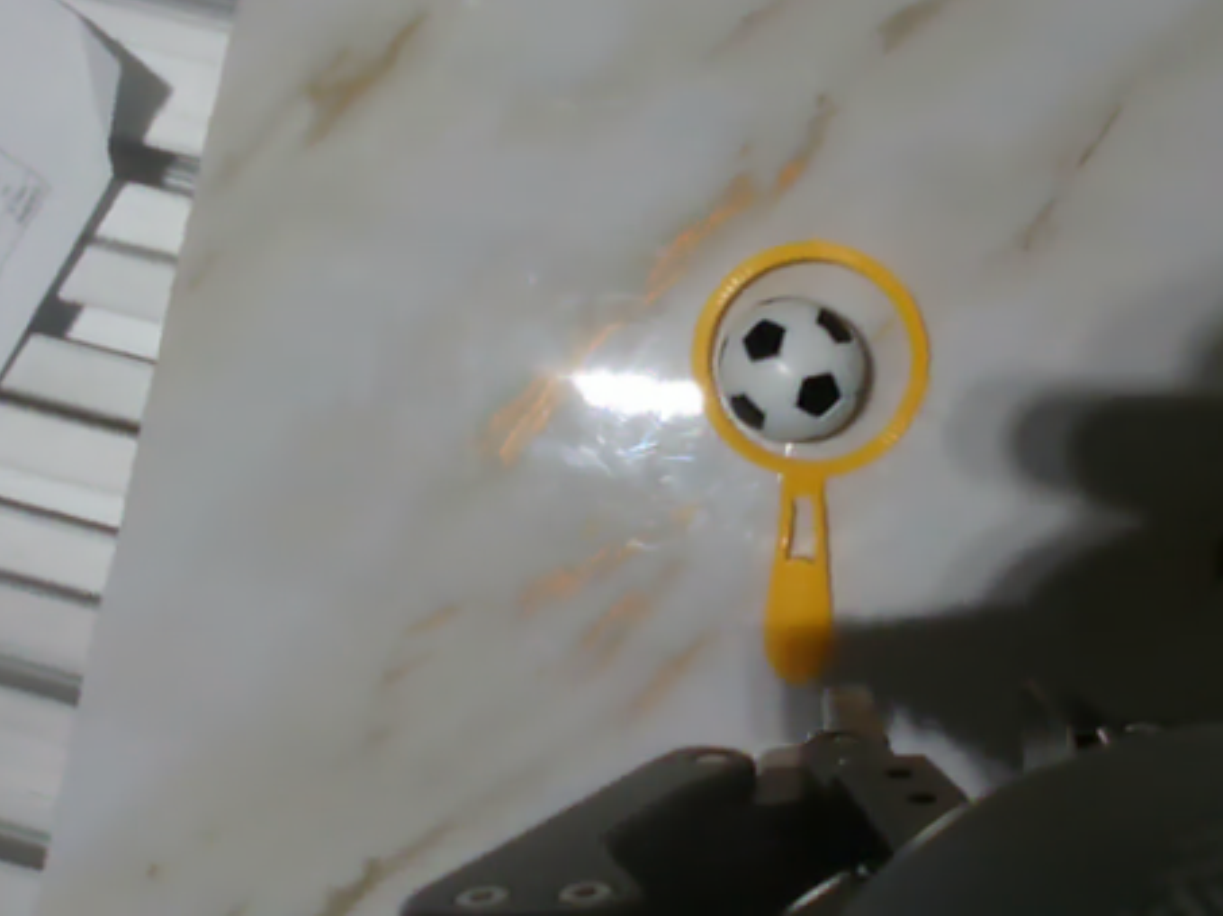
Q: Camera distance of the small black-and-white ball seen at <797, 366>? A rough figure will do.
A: 28 centimetres
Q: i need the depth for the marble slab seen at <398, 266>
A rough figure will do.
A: 32 centimetres
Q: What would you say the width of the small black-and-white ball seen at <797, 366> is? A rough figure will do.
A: 4 centimetres
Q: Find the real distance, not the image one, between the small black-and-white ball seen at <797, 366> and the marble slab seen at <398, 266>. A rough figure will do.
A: 11 centimetres
